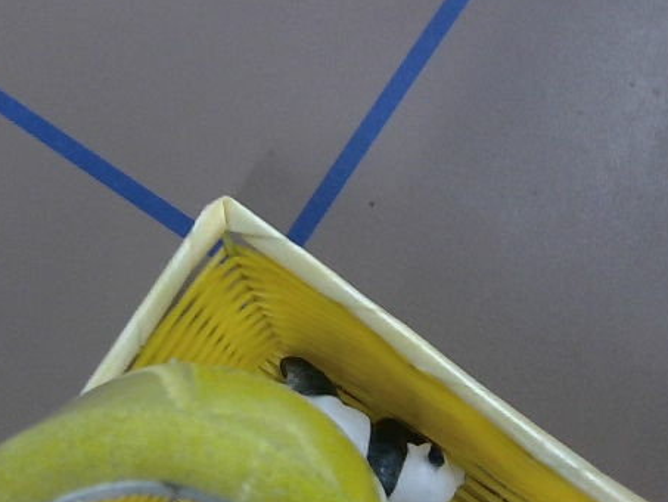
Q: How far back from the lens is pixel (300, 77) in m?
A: about 0.328 m
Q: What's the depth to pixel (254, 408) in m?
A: about 0.109 m
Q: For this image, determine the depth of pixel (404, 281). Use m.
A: about 0.310 m
